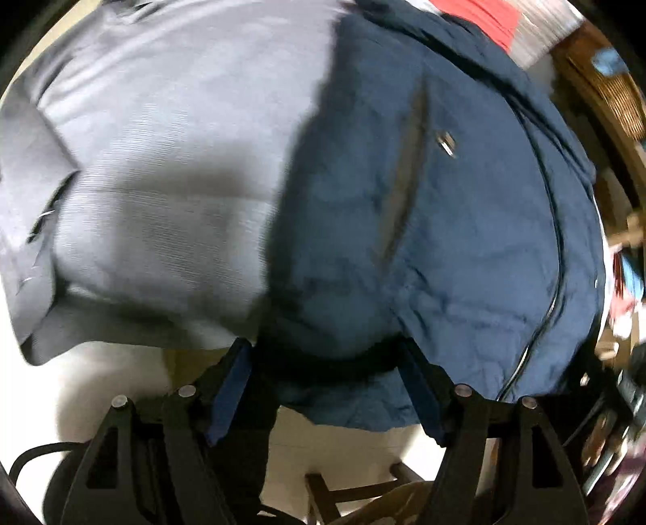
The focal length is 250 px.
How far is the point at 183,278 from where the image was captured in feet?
0.314

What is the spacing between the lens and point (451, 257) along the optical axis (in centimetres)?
12.5

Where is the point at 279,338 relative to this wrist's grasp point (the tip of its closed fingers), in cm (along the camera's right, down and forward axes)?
(-2.0, -0.6, -2.0)

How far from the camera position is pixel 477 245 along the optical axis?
12.9 cm

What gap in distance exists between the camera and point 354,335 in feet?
0.373

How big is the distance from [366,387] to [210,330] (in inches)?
3.15

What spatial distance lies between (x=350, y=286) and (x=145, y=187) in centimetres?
11.3

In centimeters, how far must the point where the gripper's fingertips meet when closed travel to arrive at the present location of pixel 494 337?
13.0

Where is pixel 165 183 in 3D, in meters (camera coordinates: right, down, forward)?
(-0.076, -0.045, 0.096)

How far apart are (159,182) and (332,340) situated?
0.115m

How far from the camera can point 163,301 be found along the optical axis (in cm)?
9.5

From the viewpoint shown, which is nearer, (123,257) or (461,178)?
(123,257)

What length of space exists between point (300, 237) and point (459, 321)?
4.27 inches

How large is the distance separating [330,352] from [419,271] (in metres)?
0.062

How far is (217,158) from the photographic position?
10.3cm

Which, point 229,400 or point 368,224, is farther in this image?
point 368,224

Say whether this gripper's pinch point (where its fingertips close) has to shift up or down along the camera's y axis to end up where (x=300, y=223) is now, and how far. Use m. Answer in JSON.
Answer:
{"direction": "up", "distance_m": 0.058}

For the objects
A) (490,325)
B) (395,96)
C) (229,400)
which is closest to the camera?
(229,400)

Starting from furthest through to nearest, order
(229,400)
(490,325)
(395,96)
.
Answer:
(490,325) → (395,96) → (229,400)

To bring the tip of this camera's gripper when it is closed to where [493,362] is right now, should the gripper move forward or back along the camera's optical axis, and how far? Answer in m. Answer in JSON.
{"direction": "forward", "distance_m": 0.024}

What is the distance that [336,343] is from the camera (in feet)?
0.370

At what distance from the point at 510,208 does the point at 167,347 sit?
0.224 metres

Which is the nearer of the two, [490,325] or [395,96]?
[395,96]

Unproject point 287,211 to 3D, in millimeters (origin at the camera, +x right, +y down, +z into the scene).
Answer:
(-16, -29, 109)

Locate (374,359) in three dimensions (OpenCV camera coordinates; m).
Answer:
(0.026, 0.042, 0.117)

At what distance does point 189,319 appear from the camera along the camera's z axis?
0.100 meters

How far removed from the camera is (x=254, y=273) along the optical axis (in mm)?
107
